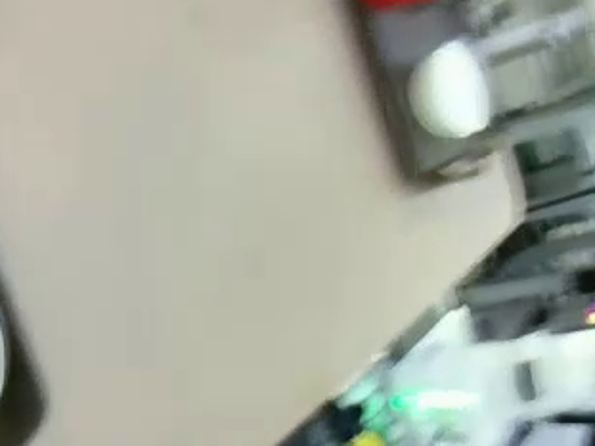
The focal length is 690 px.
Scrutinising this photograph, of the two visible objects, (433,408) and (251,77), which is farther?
(433,408)

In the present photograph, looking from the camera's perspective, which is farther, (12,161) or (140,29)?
(140,29)

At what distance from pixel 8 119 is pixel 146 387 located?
21.8 centimetres

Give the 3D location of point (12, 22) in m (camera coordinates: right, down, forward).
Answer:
(-0.199, -0.143, 0.446)

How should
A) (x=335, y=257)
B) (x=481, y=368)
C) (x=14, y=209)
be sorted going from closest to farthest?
(x=14, y=209), (x=335, y=257), (x=481, y=368)

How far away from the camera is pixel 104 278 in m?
0.485

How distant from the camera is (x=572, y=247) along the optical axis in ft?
8.978

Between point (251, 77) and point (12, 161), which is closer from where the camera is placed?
point (12, 161)

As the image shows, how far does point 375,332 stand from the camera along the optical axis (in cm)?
72.6

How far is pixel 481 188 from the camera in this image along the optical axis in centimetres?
99.7

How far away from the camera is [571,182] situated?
8.458 feet

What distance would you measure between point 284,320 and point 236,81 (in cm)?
22.1

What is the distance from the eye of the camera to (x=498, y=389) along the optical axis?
3.426 ft

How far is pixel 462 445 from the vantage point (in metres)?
1.141

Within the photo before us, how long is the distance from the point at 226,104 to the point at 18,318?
0.289 m

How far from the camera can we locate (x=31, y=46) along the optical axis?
0.458 meters

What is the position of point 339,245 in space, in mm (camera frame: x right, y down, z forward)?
(43, 23, 705)

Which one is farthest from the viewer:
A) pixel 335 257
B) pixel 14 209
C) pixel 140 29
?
pixel 335 257

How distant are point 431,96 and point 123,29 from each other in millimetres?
434

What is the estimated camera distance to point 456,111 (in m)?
0.859

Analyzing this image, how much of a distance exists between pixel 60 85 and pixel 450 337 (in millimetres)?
929

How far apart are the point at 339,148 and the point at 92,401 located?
383 mm

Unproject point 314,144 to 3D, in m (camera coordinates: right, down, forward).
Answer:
(0.017, -0.079, 0.693)
